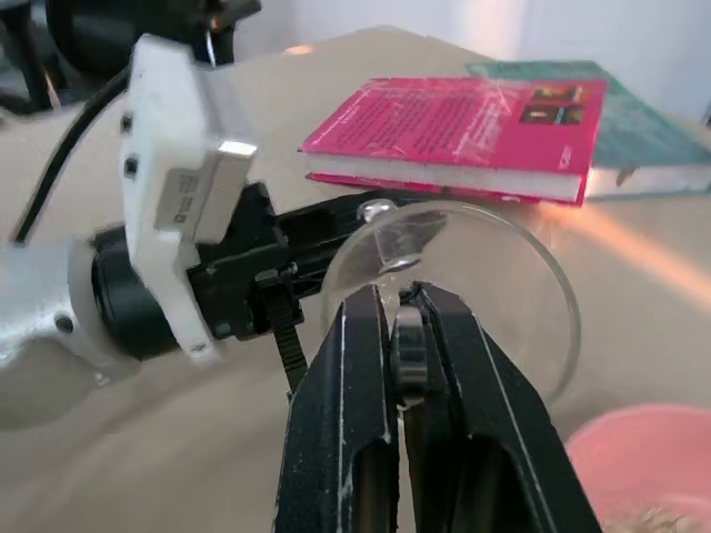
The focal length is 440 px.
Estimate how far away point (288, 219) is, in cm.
17.2
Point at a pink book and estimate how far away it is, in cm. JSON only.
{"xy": [504, 139], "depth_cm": 34.0}
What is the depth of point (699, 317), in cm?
28.0
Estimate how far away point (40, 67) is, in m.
1.181
